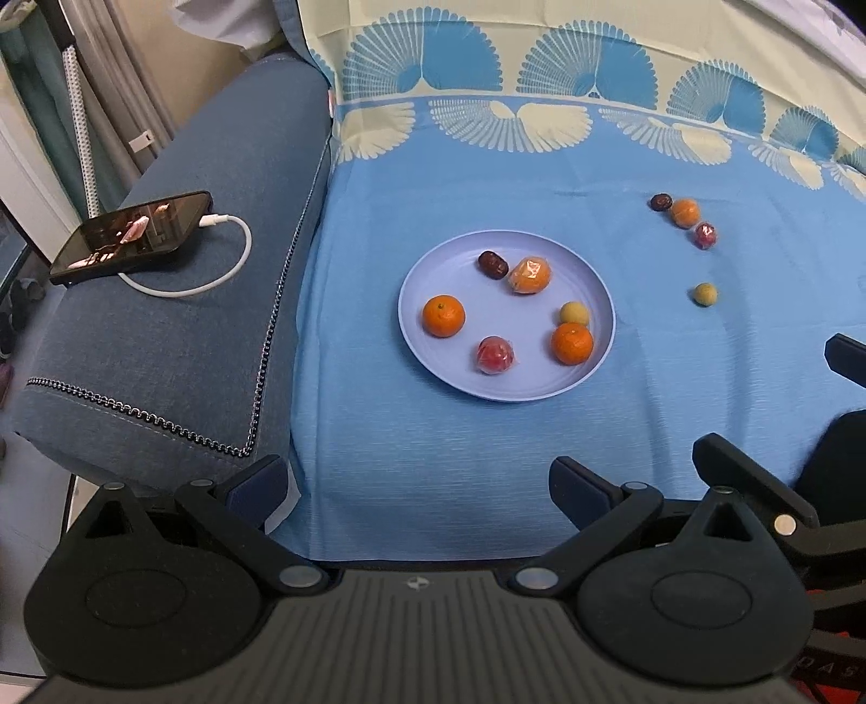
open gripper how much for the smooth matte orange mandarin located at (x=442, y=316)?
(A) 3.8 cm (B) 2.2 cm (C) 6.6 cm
A
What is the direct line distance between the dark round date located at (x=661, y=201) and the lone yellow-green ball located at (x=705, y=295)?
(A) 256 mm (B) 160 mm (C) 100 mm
B
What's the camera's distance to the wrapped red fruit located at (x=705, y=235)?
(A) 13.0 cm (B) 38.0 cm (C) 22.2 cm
B
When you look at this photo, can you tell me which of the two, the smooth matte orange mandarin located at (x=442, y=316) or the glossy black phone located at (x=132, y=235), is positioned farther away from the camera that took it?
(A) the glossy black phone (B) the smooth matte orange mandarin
B
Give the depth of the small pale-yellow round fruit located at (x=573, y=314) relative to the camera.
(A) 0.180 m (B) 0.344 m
B
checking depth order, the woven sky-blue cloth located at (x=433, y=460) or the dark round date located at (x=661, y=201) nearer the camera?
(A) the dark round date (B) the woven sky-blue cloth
B
